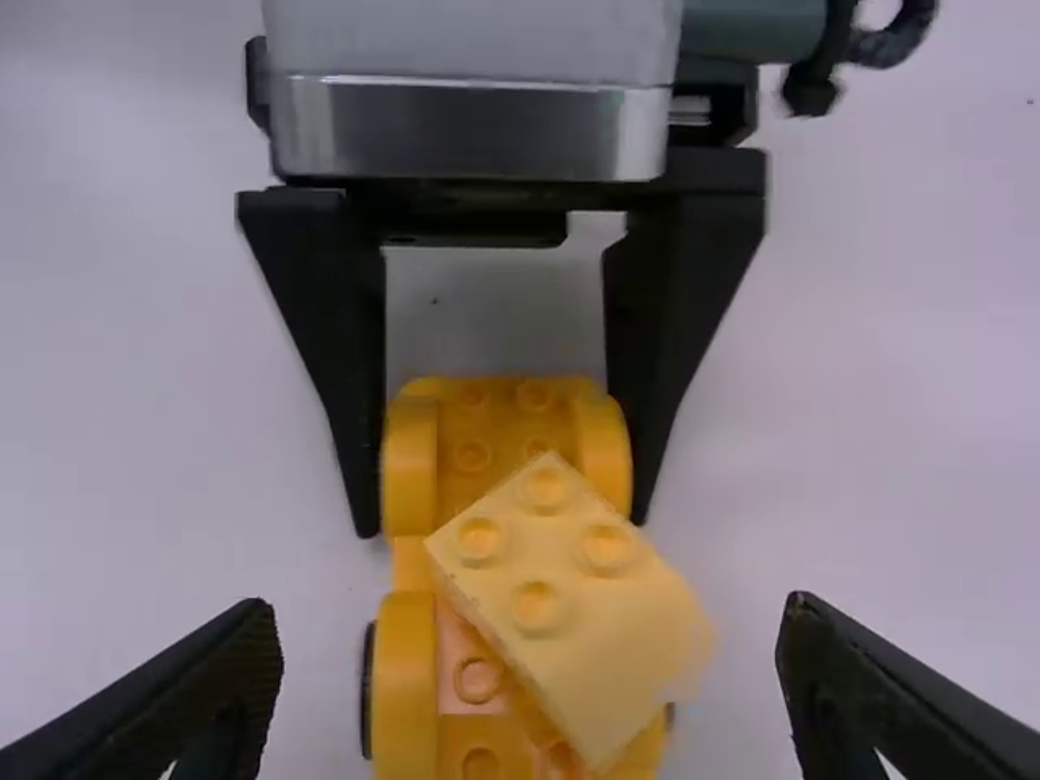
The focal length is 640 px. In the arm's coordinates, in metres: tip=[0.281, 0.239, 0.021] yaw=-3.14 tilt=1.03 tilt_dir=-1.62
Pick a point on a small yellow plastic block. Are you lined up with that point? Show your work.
Small yellow plastic block: pixel (597, 626)
Where the gripper would land, going straight down: (518, 654)
Gap right in the image ≈ 0.014 m
Gap up in the image ≈ 0.005 m
Image right, in the arm's axes = (cos(yaw), sin(yaw)) = (cos(-3.14), sin(-3.14)) = (-1.000, -0.002)
Image up, in the arm's axes = (-sin(yaw), cos(yaw)) = (0.002, -1.000)
Move = gap right × image right + gap up × image up = 0.014 × (-1.000, -0.002) + 0.005 × (0.002, -1.000) = (-0.014, -0.005) m
New position = tip + move = (0.281, 0.239) + (-0.014, -0.005) = (0.267, 0.234) m
Length of the move = √((-0.014)² + (-0.005)²) = 0.015 m
Lined up (within 0.02 m)? 0.015 < 0.02, so yes
